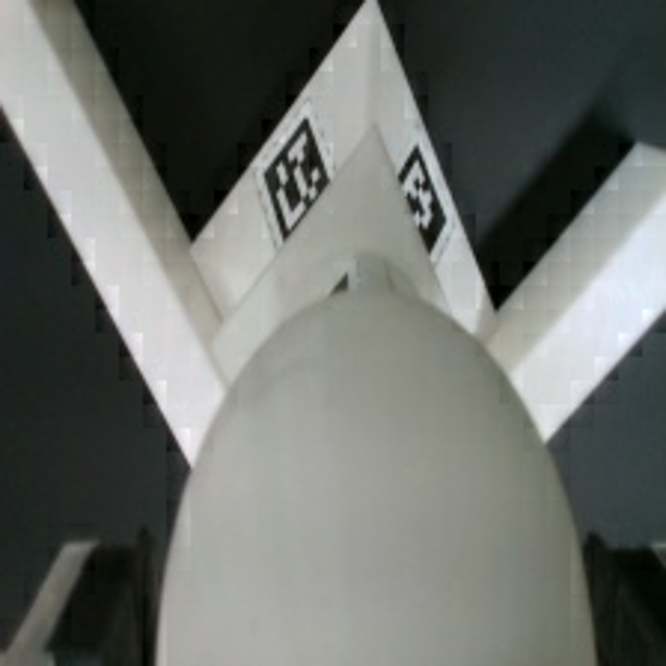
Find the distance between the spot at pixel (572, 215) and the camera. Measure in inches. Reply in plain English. The spot at pixel (572, 215) lies at roughly 7.3 in from the camera.
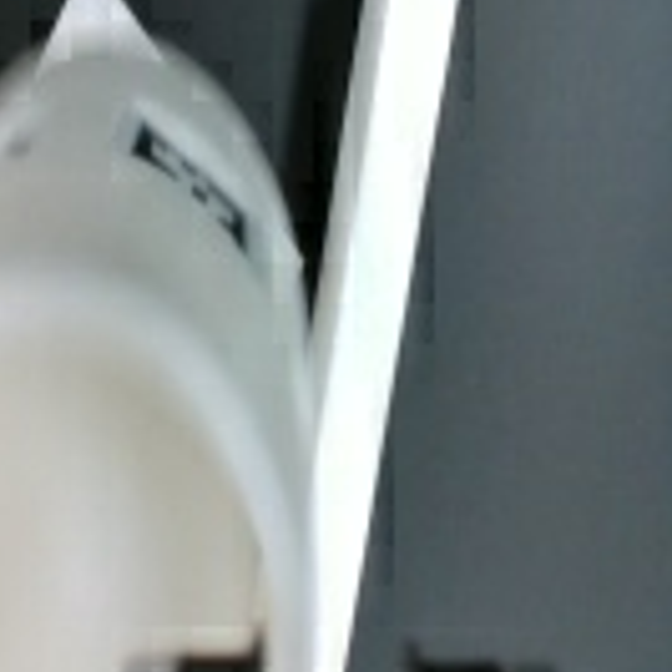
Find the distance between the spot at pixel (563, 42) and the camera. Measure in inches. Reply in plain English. The spot at pixel (563, 42) lies at roughly 11.0 in from the camera.
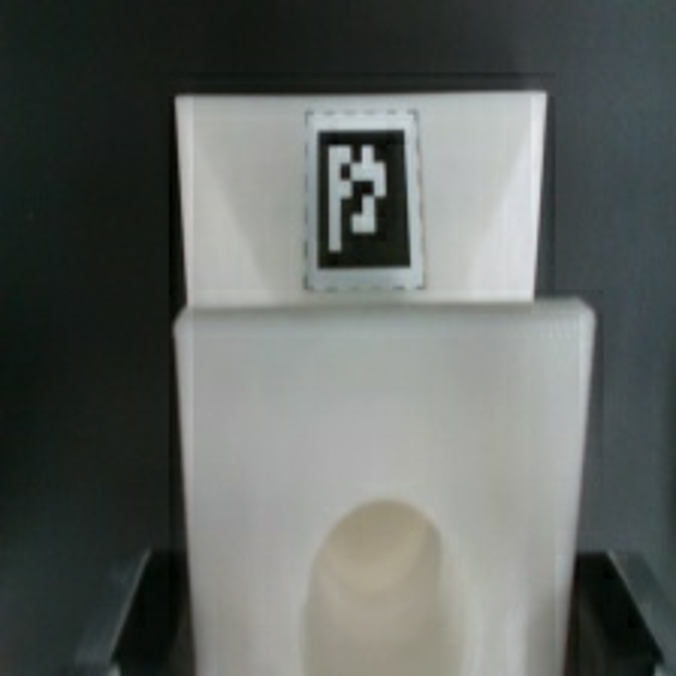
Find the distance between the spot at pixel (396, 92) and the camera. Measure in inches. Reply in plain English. The spot at pixel (396, 92) lies at roughly 4.7 in from the camera.
